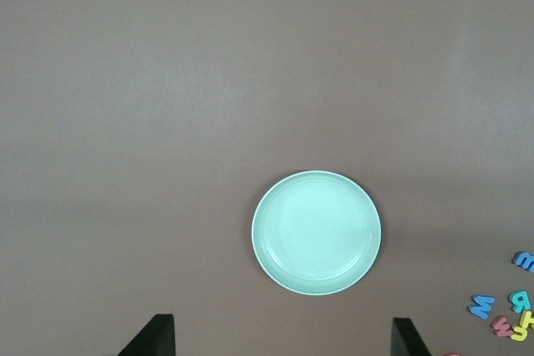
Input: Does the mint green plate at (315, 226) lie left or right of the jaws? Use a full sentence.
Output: For alignment with the mint green plate at (315, 226), the direction of travel is right.
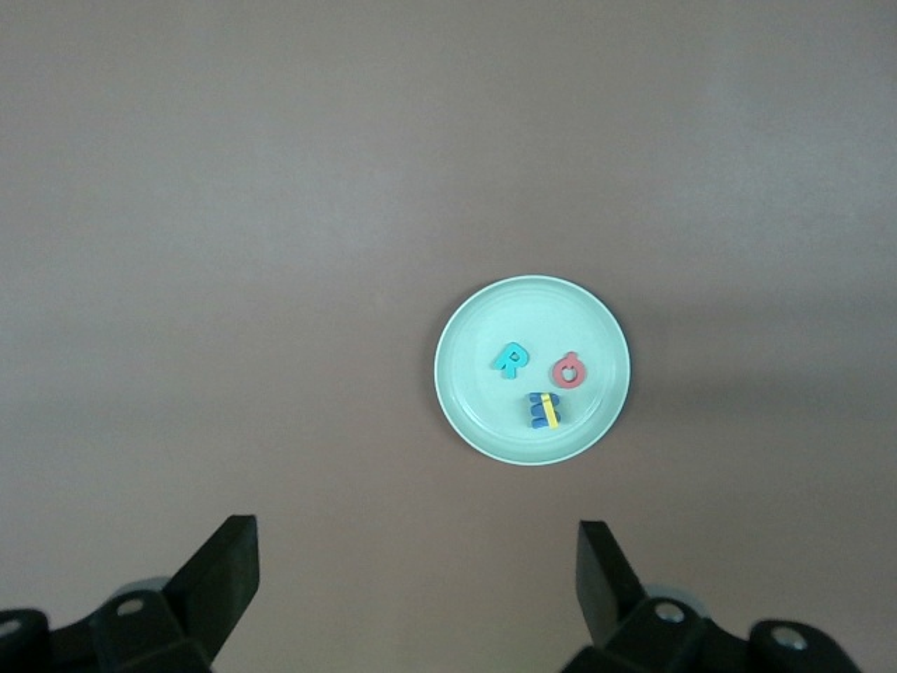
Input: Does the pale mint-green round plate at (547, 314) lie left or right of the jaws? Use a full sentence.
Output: For alignment with the pale mint-green round plate at (547, 314), the direction of travel is right.
